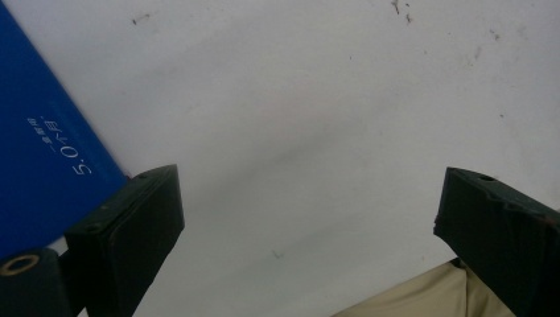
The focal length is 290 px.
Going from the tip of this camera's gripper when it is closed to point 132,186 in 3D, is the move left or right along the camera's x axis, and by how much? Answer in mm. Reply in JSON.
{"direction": "left", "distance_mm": 51}

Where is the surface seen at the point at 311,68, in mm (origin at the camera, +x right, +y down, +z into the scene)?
(18, -53, 167)

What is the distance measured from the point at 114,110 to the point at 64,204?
0.060 metres

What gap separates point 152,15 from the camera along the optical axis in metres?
0.159

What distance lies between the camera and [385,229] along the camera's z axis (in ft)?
0.621

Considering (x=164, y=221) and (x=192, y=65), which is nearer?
(x=164, y=221)

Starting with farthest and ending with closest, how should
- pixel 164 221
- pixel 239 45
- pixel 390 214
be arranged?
pixel 390 214 → pixel 239 45 → pixel 164 221

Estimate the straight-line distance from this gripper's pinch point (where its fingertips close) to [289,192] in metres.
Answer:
0.071

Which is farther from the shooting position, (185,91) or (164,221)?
(185,91)

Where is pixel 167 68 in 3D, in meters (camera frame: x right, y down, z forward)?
(-0.066, -0.053, 0.165)

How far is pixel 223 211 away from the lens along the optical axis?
0.607 ft

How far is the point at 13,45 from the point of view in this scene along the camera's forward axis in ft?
0.489

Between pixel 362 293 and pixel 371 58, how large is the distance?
0.156 meters

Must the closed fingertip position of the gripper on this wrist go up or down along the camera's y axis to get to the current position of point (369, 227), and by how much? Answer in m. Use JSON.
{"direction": "down", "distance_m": 0.038}

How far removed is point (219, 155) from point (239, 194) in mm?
28

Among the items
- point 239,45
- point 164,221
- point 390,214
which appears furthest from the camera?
point 390,214

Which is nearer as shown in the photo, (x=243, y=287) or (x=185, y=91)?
(x=185, y=91)

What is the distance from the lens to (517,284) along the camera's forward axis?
6.5 centimetres

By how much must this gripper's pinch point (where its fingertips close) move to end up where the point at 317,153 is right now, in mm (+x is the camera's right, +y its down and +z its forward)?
(13, -11, 64)

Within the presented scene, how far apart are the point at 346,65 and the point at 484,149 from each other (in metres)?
0.102

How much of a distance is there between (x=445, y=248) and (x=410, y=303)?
177mm

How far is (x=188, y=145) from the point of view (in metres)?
0.176

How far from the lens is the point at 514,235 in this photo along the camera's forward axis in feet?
0.216

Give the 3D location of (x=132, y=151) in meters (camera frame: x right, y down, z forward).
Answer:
(-0.091, -0.005, 0.176)

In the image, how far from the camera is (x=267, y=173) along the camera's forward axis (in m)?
0.180

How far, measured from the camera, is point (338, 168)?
180 millimetres

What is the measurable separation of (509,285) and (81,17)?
0.717ft
